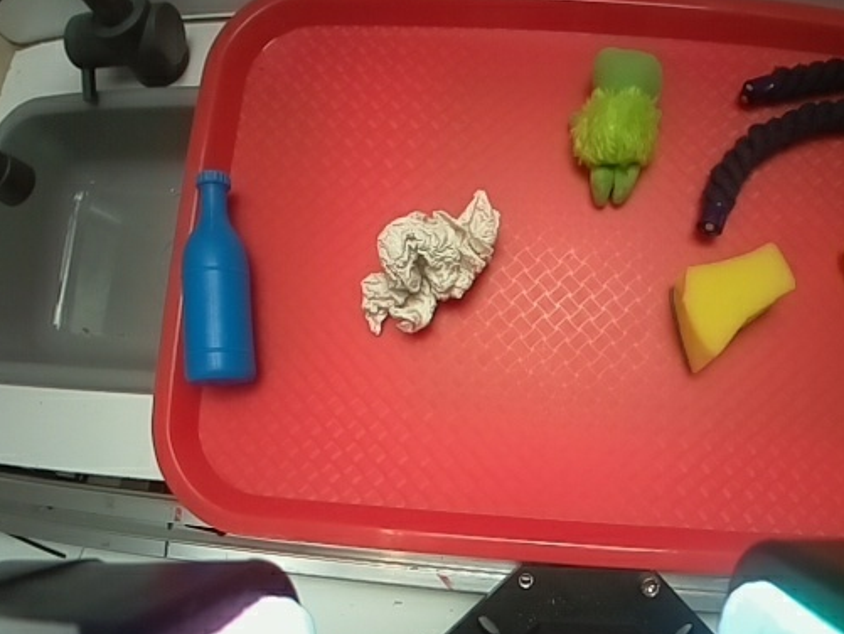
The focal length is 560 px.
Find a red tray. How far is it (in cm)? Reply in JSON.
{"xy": [544, 454], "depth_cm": 28.6}
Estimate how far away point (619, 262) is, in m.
0.293
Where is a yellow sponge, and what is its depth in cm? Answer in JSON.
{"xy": [728, 302], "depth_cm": 26.2}
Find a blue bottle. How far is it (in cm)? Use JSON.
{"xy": [218, 299], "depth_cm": 27.3}
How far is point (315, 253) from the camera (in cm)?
30.0
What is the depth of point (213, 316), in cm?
27.2
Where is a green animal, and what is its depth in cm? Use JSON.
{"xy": [617, 123], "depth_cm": 27.1}
